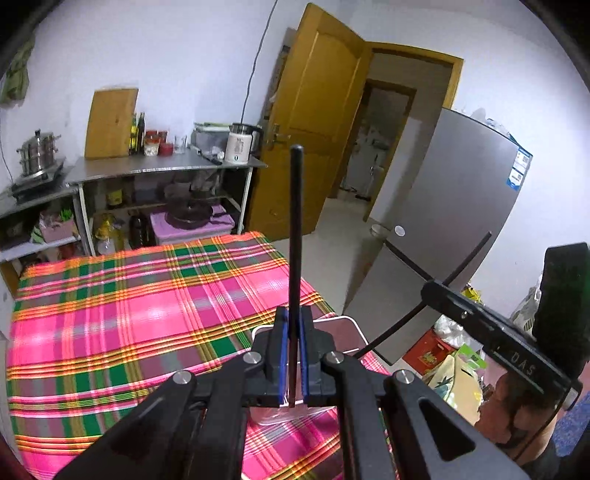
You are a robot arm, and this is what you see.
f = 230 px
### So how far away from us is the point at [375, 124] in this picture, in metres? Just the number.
3.074

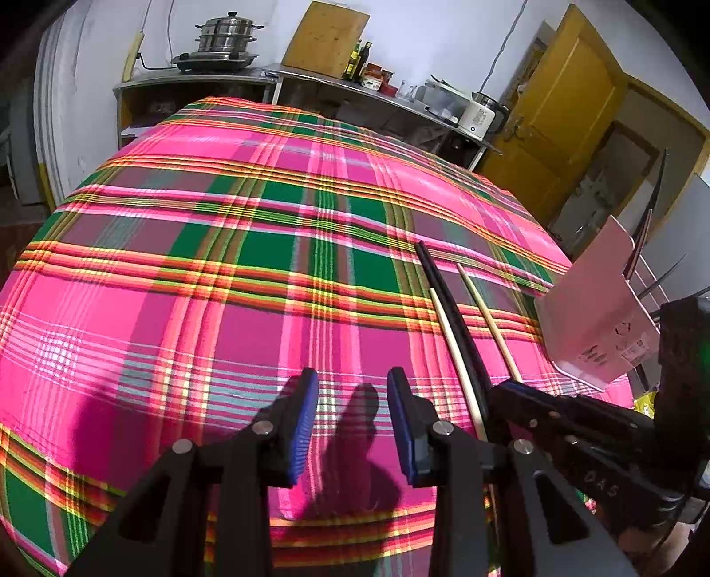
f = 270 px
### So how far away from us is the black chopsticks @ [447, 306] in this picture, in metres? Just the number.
0.197

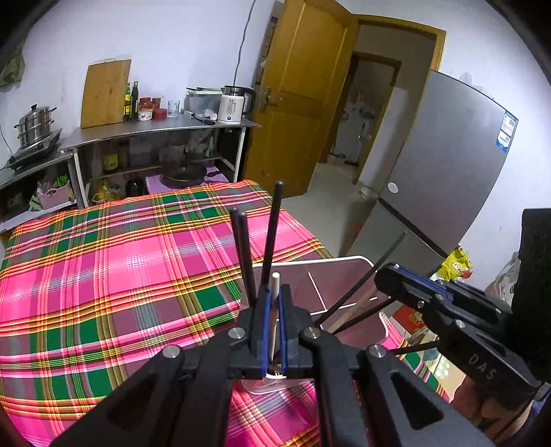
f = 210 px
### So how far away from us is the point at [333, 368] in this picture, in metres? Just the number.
0.059

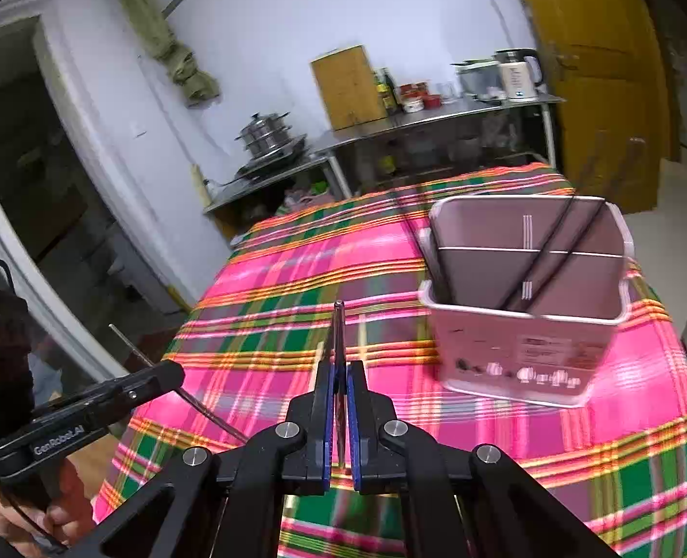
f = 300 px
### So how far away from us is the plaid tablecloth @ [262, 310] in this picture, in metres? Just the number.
0.461

